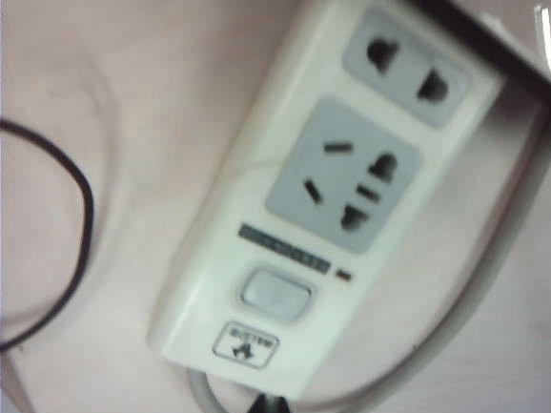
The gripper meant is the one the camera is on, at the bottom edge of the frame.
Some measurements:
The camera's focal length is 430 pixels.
Q: Does the power strip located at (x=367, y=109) appear on the left or right relative to the tool tip? Tell me briefly.
A: Right, judging by the image.
Q: How far are the tips of the gripper jaws from the grey button, in inches? Tell me briefly.
A: 1.5 inches in a straight line.
Q: How much further along its pointing direction must the tool tip go to reach the level of the power strip, in inches? Tell me briefly.
A: It's 2.0 inches.
